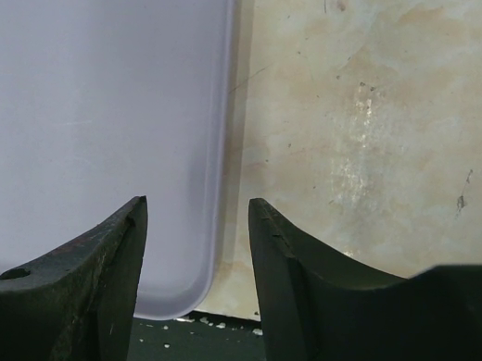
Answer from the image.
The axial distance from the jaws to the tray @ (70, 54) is 3.9 inches.
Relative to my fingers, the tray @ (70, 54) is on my left.
